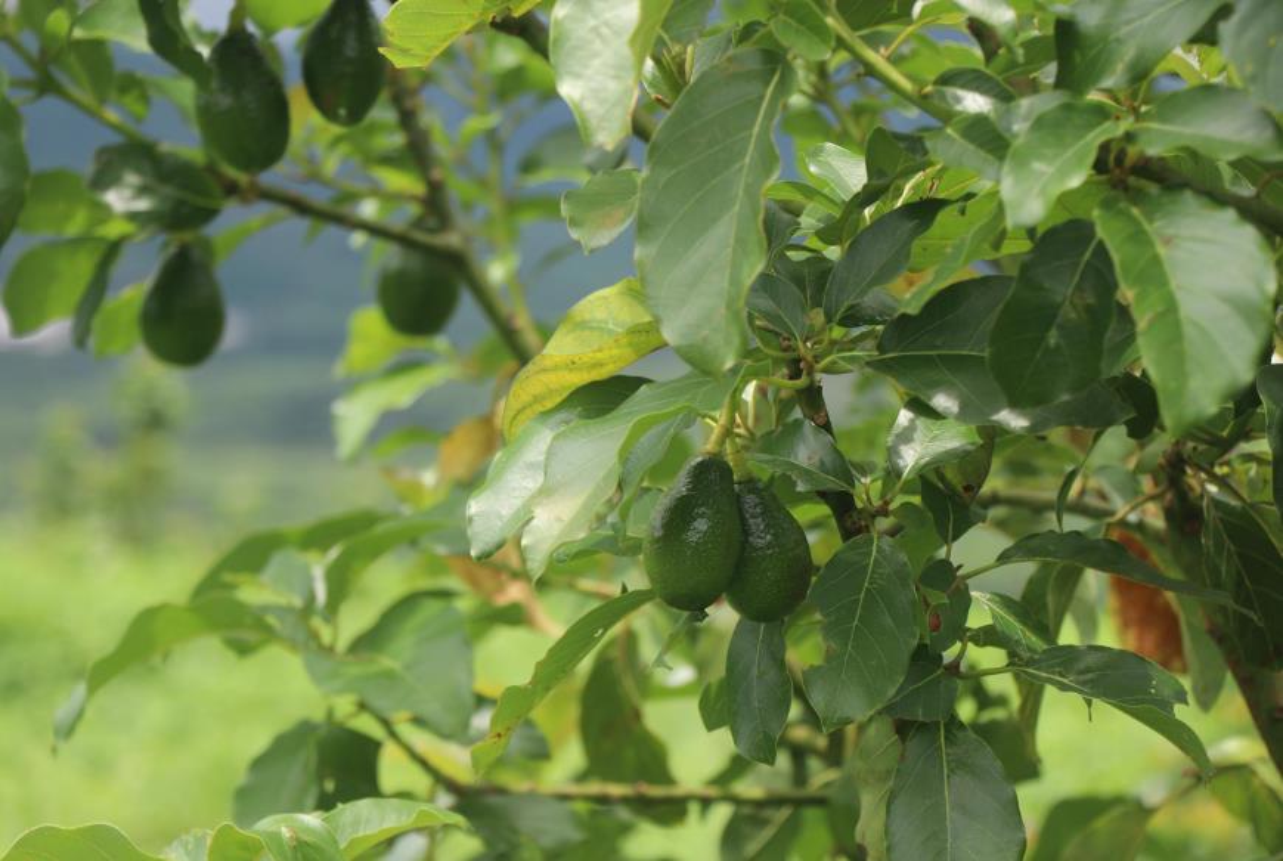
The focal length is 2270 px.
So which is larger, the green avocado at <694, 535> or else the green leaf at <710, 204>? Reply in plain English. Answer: The bigger one is the green leaf.
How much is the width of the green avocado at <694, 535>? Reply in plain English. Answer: Maybe 0.06 meters.
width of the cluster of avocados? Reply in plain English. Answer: My estimate is 0.11 meters.
